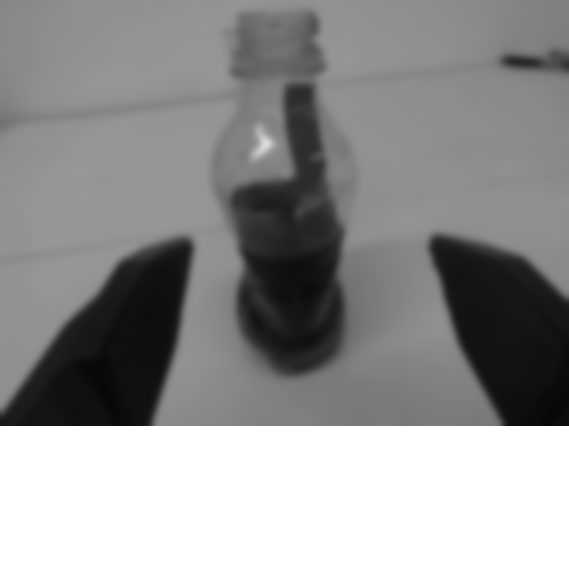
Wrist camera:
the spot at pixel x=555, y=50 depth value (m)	0.695
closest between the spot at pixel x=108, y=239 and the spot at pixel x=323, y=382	spot at pixel x=323, y=382
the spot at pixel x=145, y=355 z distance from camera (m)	0.068
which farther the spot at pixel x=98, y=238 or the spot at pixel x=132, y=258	spot at pixel x=98, y=238
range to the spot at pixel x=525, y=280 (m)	0.068
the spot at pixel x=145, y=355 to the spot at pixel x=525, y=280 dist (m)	0.076
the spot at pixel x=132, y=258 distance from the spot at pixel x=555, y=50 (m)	0.908
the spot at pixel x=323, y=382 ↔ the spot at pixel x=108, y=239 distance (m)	0.222
